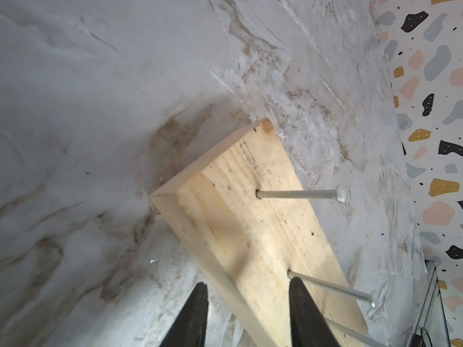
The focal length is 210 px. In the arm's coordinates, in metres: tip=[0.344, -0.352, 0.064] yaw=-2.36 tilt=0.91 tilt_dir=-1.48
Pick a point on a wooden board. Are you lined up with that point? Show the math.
Wooden board: pixel (248, 238)
Spot straight below the gripper: (224, 285)
Offset right in the image ≈ 0.011 m
Offset up in the image ≈ 0.021 m
Image right, in the arm's axes = (cos(yaw), sin(yaw)) = (cos(-2.36), sin(-2.36)) = (-0.710, -0.704)
Image up, in the arm's axes = (-sin(yaw), cos(yaw)) = (0.704, -0.710)
Move = offset right × image right + offset up × image up = 0.011 × (-0.710, -0.704) + 0.021 × (0.704, -0.710) = (0.007, -0.023) m
Target = tip + move = (0.344, -0.352) + (0.007, -0.023) = (0.351, -0.375) m
Distance to move = √(0.007² + (-0.023)²) = 0.024 m
Lined up (within 0.02 m)? 0.024 ≥ 0.02, so no
